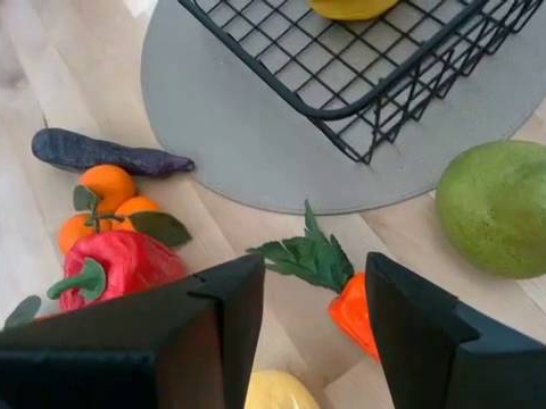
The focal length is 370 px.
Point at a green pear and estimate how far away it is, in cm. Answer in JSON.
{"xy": [512, 209], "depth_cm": 18.2}
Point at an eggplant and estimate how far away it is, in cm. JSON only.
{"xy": [108, 153], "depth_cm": 33.1}
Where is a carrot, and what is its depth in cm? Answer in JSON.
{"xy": [346, 298], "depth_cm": 22.5}
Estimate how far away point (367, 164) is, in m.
0.282
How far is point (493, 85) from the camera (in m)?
0.275
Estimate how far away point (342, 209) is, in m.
0.280
